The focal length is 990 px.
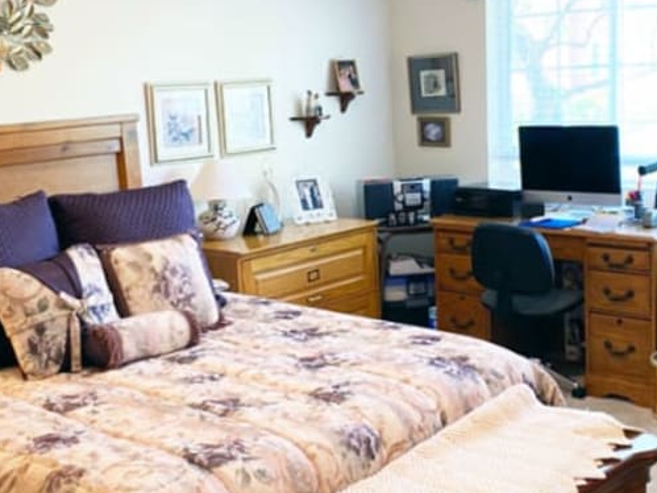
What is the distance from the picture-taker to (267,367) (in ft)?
9.72

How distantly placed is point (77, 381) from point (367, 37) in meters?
3.01

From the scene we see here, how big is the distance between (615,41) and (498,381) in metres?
2.44

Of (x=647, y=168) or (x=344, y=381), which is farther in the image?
(x=647, y=168)

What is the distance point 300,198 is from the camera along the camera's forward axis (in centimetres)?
493

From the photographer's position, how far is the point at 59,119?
4026 mm

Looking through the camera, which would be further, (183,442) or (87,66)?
(87,66)

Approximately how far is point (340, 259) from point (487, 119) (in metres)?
1.19

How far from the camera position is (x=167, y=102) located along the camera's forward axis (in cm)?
442

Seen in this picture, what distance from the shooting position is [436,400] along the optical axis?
2.71 m

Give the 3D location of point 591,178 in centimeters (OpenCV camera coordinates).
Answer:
(121, -31, 449)

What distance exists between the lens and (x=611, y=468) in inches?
95.9

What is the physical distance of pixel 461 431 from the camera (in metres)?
2.59

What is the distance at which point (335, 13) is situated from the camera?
5.16m

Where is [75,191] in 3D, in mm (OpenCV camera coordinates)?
(-1004, -218, 4031)

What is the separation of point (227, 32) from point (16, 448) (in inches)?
106

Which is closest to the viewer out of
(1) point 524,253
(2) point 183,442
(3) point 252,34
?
(2) point 183,442

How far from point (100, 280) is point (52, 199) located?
504 mm

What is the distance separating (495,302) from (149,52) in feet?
6.05

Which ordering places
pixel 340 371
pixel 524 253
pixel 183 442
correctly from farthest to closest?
pixel 524 253
pixel 340 371
pixel 183 442

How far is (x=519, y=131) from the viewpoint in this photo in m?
4.69

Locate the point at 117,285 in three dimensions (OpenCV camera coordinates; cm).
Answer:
(-69, 13, 331)

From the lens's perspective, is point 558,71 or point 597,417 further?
point 558,71
